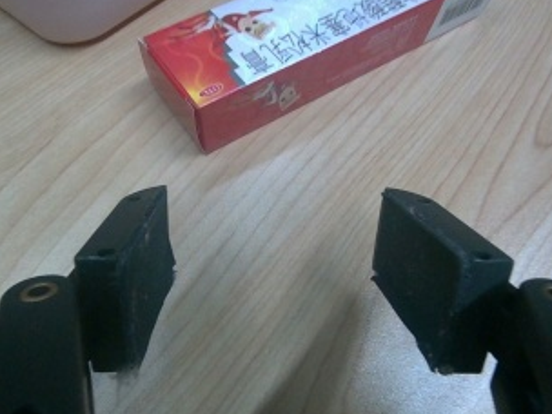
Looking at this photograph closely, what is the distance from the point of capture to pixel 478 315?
74 millimetres

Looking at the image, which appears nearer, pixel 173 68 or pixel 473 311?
pixel 473 311

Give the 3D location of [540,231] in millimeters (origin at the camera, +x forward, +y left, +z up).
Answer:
(131, -82, -8)

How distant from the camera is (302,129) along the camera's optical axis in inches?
5.70

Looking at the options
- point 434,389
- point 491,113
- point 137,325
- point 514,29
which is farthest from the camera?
point 514,29

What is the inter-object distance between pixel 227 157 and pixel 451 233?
8.0cm

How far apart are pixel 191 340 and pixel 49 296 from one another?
52mm

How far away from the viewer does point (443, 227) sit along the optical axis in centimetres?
8.0

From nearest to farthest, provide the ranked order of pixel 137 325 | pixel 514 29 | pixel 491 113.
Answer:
pixel 137 325
pixel 491 113
pixel 514 29

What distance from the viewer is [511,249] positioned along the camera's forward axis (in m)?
0.127

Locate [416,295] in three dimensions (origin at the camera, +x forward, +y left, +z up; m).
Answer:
(0.085, -0.029, -0.018)

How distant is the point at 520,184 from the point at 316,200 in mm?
69

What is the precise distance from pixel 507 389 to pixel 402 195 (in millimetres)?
43

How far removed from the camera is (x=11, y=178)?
126mm

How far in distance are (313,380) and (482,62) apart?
0.143m

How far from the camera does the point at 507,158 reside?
144 millimetres

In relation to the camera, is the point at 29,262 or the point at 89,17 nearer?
the point at 29,262

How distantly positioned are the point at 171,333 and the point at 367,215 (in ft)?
0.230

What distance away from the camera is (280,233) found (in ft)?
0.407

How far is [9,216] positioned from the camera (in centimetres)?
11.9

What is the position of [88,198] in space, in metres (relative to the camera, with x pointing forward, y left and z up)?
(0.125, 0.062, 0.003)

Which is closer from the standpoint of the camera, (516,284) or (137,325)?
(137,325)

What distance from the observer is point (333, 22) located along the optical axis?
0.137m
